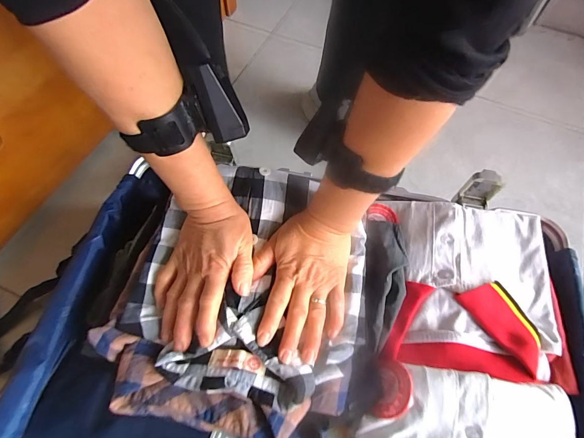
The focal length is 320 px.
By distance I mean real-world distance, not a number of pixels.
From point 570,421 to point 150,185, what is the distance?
0.586m

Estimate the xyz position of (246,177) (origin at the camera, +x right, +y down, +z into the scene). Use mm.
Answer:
(-52, -47, 376)

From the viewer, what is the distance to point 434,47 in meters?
0.183

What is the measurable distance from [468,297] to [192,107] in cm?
34.2

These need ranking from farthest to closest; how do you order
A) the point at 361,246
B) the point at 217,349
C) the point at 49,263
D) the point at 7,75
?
the point at 49,263
the point at 7,75
the point at 361,246
the point at 217,349

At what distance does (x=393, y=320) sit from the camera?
14.06 inches

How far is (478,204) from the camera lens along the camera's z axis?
0.432m

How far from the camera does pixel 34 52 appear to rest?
19.92 inches

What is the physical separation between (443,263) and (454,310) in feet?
0.179

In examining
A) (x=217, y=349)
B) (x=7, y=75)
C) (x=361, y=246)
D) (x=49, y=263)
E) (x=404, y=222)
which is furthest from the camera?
(x=49, y=263)

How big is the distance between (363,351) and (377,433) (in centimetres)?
7.6

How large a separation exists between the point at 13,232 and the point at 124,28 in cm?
51.6

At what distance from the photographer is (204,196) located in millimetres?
329

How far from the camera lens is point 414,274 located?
37.9 centimetres

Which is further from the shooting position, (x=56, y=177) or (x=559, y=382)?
(x=56, y=177)

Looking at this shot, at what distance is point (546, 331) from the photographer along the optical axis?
0.340 metres

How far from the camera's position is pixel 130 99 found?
0.252 metres

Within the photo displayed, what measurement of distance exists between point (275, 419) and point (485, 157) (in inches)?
26.21

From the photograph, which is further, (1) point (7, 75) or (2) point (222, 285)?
(1) point (7, 75)

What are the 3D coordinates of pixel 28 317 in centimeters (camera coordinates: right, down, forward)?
(-41.0, 15.4, 51.4)

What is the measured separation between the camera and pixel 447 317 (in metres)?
0.353

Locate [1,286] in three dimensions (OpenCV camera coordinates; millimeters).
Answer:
(-481, 111, 548)

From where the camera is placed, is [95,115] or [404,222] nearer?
[404,222]
